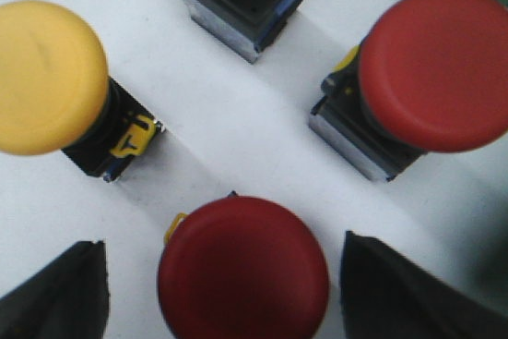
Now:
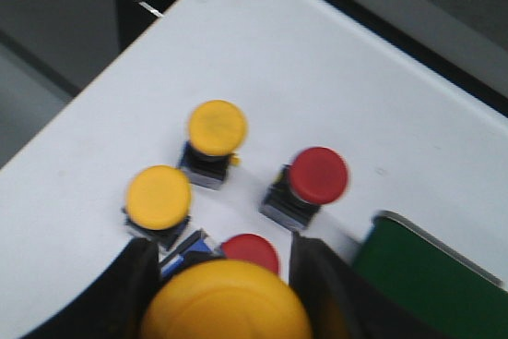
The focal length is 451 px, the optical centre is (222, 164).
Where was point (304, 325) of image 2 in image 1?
on the gripper
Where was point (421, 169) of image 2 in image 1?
out of view
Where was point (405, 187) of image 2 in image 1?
out of view
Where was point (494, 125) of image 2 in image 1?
out of view
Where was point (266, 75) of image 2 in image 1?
out of view
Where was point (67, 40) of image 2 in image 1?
out of view
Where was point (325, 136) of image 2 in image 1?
out of view
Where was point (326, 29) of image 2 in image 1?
out of view
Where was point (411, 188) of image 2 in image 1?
out of view
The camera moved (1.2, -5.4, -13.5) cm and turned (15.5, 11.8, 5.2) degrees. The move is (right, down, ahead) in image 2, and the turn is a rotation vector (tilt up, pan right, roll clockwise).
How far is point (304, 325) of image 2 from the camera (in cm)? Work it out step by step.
Same point in image 1: it moves with the camera, so can't triangulate
Estimated depth ≈ 9.9 cm
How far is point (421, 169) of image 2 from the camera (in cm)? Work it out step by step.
Same point in image 1: out of view, so can't triangulate
Estimated depth ≈ 37.0 cm
